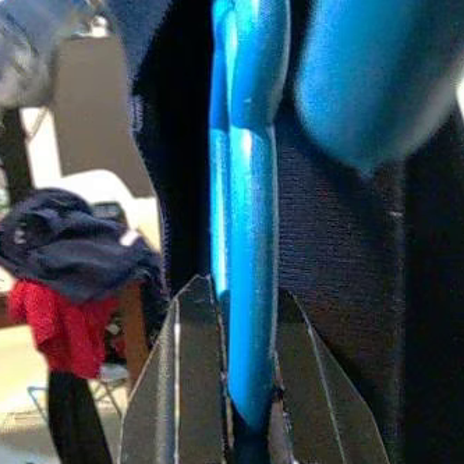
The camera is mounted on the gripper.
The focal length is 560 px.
For my lab report, what is the width of the dark cloth @ (50, 240)?
[1] 8cm [2] 27cm [3] 49cm [4] 15cm

4

What length does the dark cloth @ (50, 240) have?
[1] 23cm [2] 49cm [3] 101cm [4] 209cm

1

Along the viewing direction, how far away is the dark cloth @ (50, 240)?
[1] 44cm [2] 20cm [3] 207cm [4] 95cm

4

